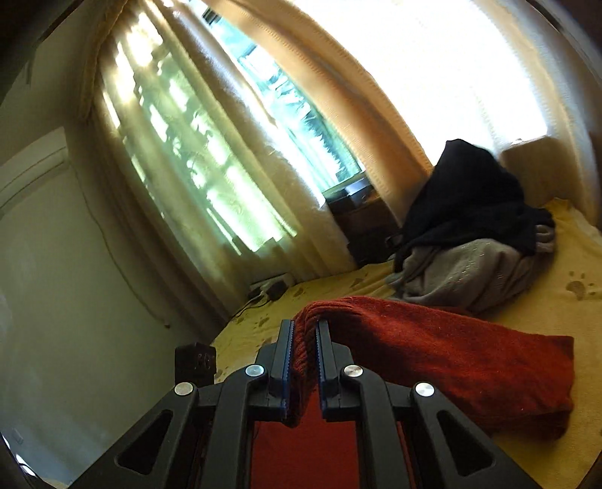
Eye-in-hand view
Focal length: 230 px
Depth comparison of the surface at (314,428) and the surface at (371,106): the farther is the surface at (371,106).
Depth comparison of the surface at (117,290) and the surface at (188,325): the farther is the surface at (188,325).
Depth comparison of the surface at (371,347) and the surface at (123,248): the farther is the surface at (123,248).
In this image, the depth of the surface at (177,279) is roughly 44.1 in.
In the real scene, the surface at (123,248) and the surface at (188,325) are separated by 24.8 in, point to point.
